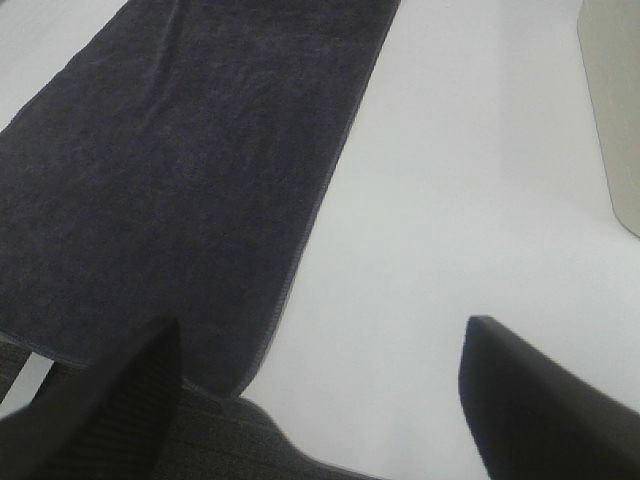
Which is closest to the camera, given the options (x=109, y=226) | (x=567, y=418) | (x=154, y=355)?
(x=567, y=418)

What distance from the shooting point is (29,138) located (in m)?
0.480

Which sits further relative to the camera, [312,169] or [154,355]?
[312,169]

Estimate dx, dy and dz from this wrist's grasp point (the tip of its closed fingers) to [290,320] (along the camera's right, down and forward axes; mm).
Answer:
(-22, 40, 242)

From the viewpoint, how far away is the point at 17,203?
17.16 inches

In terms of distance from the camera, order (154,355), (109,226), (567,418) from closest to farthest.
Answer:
(567,418) → (154,355) → (109,226)

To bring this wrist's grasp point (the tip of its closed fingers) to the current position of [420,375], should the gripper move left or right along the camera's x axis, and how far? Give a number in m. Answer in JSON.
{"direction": "right", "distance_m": 0.067}

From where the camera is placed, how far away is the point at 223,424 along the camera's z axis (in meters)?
0.324

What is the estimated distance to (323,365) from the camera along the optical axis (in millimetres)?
343

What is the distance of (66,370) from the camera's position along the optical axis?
351 millimetres

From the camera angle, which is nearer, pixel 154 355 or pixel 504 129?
pixel 154 355

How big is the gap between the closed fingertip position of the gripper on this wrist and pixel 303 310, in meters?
0.249

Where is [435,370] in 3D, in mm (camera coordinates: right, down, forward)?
(78, 99, 338)

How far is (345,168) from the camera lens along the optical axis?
44.4 cm

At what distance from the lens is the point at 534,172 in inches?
17.04

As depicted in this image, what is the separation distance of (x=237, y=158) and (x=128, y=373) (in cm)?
37.8

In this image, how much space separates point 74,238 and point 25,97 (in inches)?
7.87

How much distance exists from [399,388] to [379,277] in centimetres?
8.3

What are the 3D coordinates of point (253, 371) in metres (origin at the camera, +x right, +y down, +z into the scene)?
(-0.046, 0.101, 0.343)

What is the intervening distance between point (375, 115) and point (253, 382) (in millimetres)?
272

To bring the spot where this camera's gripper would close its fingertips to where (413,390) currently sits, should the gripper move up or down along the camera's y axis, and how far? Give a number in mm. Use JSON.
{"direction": "down", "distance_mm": 79}

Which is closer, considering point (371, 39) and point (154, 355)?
point (154, 355)

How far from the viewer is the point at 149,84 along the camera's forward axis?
51.7 cm

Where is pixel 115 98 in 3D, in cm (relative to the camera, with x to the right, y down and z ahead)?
(-20.6, -12.5, 50.8)

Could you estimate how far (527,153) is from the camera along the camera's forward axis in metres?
0.445

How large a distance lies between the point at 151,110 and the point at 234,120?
3.35 inches
